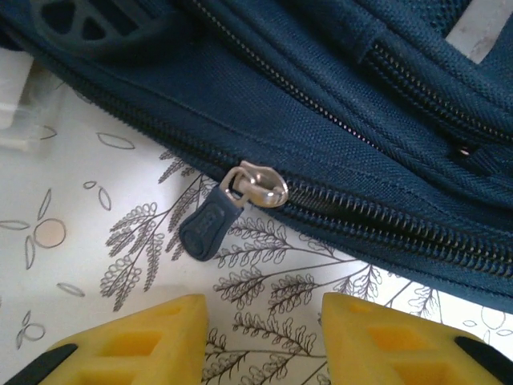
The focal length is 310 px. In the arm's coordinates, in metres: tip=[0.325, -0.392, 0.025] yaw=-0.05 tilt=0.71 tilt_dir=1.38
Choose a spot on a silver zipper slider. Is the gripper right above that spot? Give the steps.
Silver zipper slider: at (259, 184)
Spot straight below the gripper: (263, 305)
Error right in the image ≈ -0.005 m
Error up in the image ≈ 0.031 m
Image right, in the arm's axes = (cos(yaw), sin(yaw)) = (cos(-0.05), sin(-0.05)) = (0.999, -0.050)
Image up, in the arm's axes = (-sin(yaw), cos(yaw)) = (0.050, 0.999)
Move = error right × image right + error up × image up = -0.005 × (0.999, -0.050) + 0.031 × (0.050, 0.999) = (-0.003, 0.031) m
Goal = tip + move = (0.325, -0.392) + (-0.003, 0.031) = (0.322, -0.361) m
Distance to move = √((-0.003)² + 0.031²) = 0.031 m
Lined up (within 0.02 m)? 0.031 ≥ 0.02, so no
